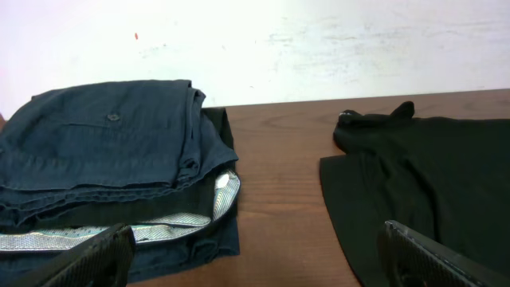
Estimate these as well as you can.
Camera stays still; the fabric at column 163, row 258 moves. Right or left to be horizontally centred?

right

What direction should the gripper shift laterally to get closer to the cloth at column 100, row 147?

left

If the goal is clearance from the small dark button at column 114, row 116, is the correct sideways move for the gripper right or left?

right

If the camera-carrying gripper advances 400 mm, do the fingertips travel past the point even with the small dark button? Answer yes or no.

yes

If the fabric at column 163, row 258 were slid to the cloth at column 100, row 147, which way would it move in the image, down or up?

up

